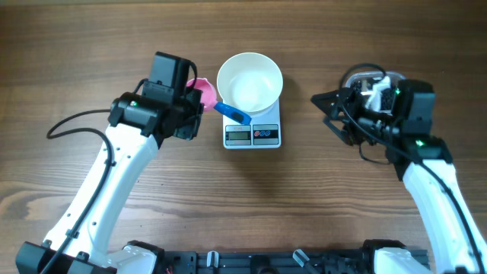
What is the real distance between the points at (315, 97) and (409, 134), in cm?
19.8
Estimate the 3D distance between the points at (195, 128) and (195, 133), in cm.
1.2
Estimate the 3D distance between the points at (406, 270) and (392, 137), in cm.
22.1
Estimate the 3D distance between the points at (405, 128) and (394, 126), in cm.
3.9
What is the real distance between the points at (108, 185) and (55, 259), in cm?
12.4
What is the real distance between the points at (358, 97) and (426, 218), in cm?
25.6
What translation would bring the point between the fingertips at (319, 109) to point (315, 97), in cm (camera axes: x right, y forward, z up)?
-1.8, -3.8, 2.2
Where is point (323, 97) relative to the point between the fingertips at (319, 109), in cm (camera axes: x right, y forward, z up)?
-0.5, -5.0, 1.9
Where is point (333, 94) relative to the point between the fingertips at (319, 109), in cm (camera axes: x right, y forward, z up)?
1.2, -6.7, 2.3
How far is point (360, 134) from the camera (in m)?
0.673
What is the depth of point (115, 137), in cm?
46.8
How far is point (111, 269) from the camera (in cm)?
48.1
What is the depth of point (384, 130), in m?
0.644
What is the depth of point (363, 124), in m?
0.661
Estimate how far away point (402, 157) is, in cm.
55.9
